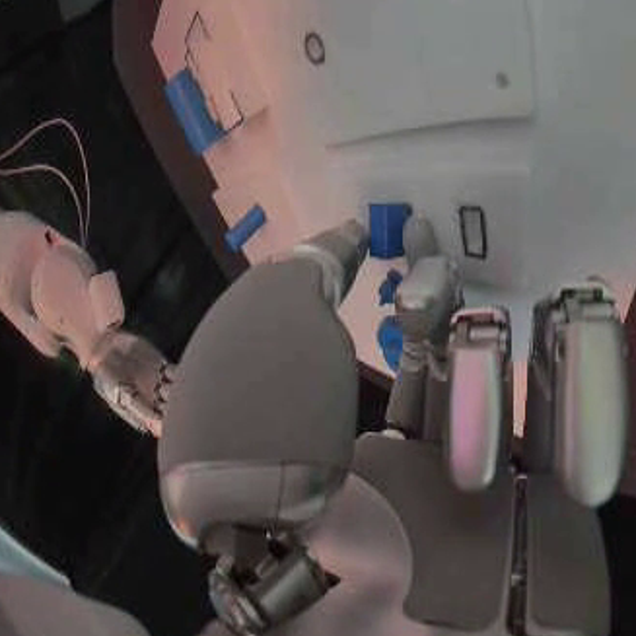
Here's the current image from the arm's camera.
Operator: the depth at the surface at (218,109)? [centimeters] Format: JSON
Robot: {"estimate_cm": 17.0}
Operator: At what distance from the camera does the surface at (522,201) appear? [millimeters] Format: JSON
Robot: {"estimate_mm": 77}
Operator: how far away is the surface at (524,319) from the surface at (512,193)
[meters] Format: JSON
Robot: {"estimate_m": 0.062}
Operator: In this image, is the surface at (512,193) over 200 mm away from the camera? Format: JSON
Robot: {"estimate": false}
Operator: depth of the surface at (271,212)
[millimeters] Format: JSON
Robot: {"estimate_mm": 242}
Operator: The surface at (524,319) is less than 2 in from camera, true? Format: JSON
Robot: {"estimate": false}
